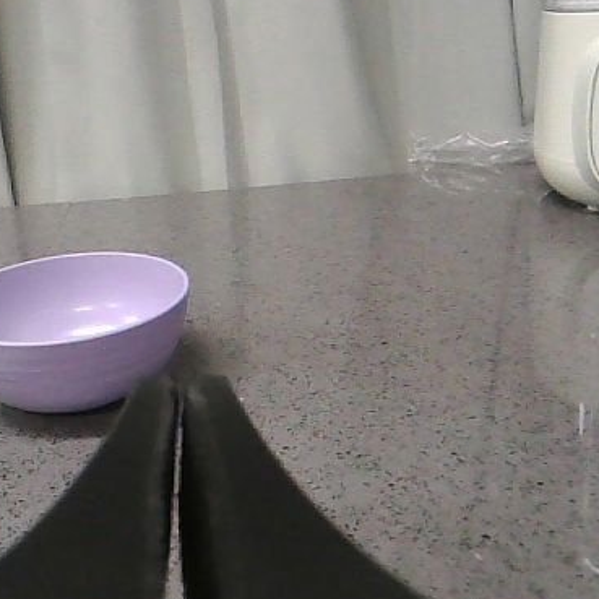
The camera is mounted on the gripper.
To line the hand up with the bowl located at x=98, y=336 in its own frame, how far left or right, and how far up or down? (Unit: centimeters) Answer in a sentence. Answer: The sideways and vertical offset from the gripper's axis to the bowl located at x=98, y=336 is 3.6 centimeters to the left and 10.5 centimeters down.
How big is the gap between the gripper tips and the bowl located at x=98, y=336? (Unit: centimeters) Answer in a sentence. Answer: Distance from the claw tips to the bowl located at x=98, y=336 is estimated at 25.4 centimeters.
